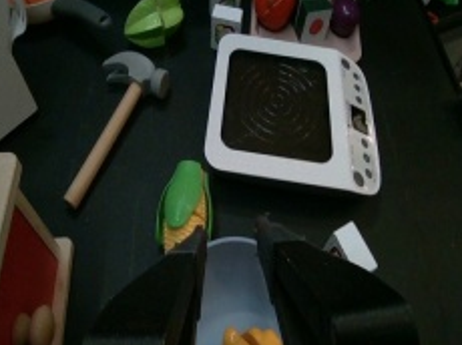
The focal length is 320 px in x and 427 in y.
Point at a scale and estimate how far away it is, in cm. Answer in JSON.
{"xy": [294, 113], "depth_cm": 31.2}
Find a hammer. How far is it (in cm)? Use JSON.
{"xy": [113, 119], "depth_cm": 32.4}
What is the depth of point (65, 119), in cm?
34.1
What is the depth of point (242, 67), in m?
0.332
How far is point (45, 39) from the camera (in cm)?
38.7
